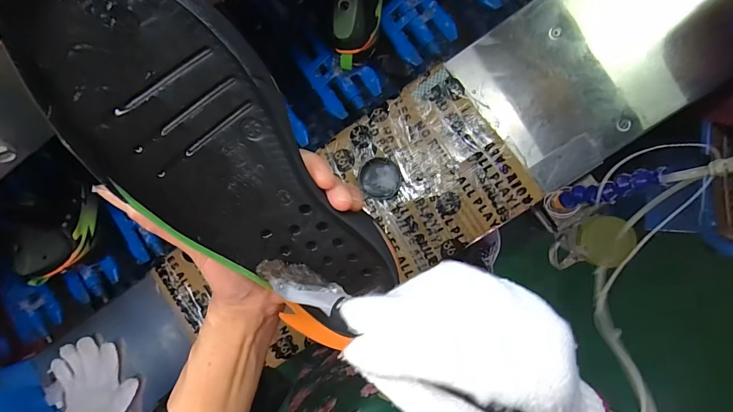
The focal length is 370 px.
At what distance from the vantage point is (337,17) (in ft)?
1.546

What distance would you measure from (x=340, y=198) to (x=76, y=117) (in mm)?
128

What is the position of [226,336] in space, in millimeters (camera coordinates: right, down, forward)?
(-97, 90, 258)

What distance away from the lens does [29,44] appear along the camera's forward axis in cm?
14.3

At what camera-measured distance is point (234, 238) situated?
222 mm

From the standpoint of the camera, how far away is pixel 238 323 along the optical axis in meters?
0.256

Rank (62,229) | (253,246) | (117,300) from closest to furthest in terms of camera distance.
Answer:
(253,246), (62,229), (117,300)

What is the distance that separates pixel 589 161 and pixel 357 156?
322mm

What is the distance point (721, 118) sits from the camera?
707 mm

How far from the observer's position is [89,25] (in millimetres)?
150

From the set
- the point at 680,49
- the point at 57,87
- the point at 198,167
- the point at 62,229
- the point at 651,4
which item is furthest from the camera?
the point at 651,4

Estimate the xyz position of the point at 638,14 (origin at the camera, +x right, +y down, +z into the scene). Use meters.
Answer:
(0.801, -0.564, 1.095)

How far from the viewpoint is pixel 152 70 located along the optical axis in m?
0.167

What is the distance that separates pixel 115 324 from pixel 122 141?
0.578m

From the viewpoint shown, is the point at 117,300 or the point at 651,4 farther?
the point at 651,4

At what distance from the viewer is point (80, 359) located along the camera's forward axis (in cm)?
61.1

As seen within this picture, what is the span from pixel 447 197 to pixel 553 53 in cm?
24.7

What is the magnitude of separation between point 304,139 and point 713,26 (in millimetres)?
578

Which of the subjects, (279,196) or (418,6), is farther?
(418,6)

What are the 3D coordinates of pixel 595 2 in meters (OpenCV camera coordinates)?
(0.721, -0.642, 1.169)

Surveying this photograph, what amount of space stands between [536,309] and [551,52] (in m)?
0.459

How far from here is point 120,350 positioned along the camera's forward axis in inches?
24.23
